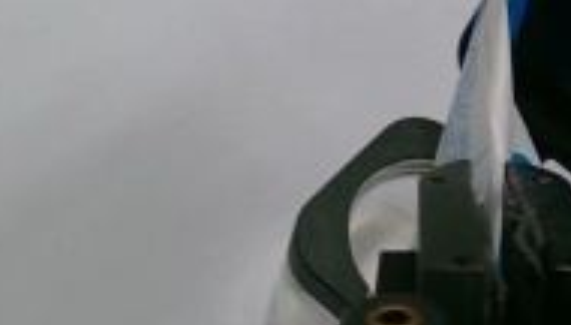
As far as I can tell, the spot at x=280, y=139 is 30.6 centimetres from the camera.
As far as I can tell, the spot at x=259, y=182 is 29.4 centimetres from the camera.
As far as I can tell, the spot at x=545, y=124 is 20.3 centimetres from the camera.
As far as I can tell, the spot at x=389, y=109 is 32.3 centimetres from the camera.
As far as I can tell, the spot at x=175, y=46 is 32.6 centimetres from the camera.
As far as I can tell, the spot at x=365, y=164 is 20.8 centimetres from the camera.
The direct distance between the spot at x=389, y=109 and the spot at x=175, y=46 works out to 10.4 centimetres.
